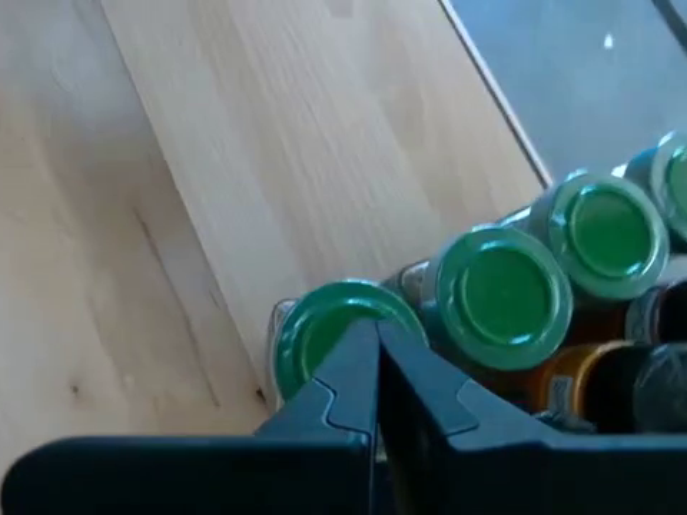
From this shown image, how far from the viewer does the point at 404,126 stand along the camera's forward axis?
0.890 ft

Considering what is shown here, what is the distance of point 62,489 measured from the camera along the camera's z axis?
0.034 m

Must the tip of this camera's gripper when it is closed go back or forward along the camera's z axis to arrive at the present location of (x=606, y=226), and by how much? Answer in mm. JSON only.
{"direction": "forward", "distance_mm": 43}

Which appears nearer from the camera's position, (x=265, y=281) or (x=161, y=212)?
(x=265, y=281)

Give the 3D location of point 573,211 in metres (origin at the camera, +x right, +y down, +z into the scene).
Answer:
(0.075, -0.015, 0.151)

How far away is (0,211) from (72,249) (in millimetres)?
47

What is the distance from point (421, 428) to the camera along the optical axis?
0.221 feet

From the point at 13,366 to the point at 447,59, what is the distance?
1.008ft

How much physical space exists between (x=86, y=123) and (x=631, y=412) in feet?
1.022

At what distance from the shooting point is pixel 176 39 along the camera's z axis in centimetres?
25.7

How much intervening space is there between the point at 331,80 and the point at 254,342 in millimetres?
156

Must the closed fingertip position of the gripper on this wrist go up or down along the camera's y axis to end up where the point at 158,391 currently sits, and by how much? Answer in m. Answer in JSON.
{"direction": "down", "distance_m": 0.056}

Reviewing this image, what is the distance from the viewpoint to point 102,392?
0.812 ft

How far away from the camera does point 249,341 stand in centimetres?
22.6

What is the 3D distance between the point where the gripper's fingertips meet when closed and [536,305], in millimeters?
60

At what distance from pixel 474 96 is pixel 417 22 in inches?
2.37

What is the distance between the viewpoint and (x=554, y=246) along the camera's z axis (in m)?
0.147

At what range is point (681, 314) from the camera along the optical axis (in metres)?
0.170

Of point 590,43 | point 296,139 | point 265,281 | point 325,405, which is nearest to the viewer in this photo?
point 325,405

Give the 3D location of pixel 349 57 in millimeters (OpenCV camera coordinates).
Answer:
(4, -119, 276)

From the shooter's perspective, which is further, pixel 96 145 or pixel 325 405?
pixel 96 145

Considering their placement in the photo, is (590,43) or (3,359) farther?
(590,43)

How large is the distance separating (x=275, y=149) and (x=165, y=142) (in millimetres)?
58

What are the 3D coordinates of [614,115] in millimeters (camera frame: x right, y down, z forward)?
(811, -426, 1393)

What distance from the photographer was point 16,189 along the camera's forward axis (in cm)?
26.4

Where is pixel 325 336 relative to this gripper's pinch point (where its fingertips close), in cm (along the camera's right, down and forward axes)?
(-1.2, 0.2, 1.2)

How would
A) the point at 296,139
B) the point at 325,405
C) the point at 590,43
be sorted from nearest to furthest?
the point at 325,405 → the point at 296,139 → the point at 590,43
